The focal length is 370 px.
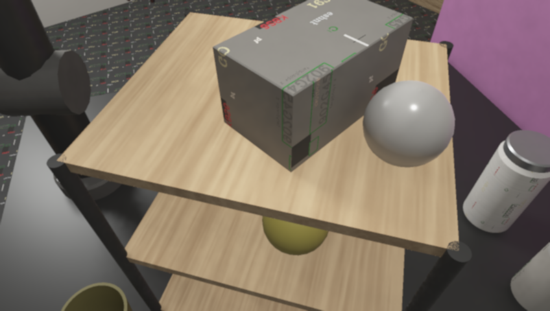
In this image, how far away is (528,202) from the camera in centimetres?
49.3

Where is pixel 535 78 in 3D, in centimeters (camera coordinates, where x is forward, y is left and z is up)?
(69.7, -49.0, 14.5)

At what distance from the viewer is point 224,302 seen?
1.568 ft

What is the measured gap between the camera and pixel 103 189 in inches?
23.30

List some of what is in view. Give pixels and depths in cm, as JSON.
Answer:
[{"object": "ball", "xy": [408, 124], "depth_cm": 21.6}, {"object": "box", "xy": [308, 74], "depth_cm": 21.7}, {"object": "jar", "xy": [510, 181], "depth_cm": 47.3}]

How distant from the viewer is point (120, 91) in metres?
0.317

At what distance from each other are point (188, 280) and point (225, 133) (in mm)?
296

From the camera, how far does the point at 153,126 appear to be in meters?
0.287

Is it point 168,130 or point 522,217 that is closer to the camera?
point 168,130

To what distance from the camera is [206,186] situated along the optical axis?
0.810 feet

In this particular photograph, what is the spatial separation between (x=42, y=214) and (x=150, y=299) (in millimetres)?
274

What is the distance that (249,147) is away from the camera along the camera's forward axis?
0.888ft

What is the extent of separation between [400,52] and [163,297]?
0.411 metres

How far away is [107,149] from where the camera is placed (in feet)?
0.889

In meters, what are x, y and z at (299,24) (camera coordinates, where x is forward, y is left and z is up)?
(0.256, -0.017, 0.091)

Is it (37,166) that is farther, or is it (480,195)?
(37,166)

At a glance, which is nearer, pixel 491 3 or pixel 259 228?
pixel 259 228

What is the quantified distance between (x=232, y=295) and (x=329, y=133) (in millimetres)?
311
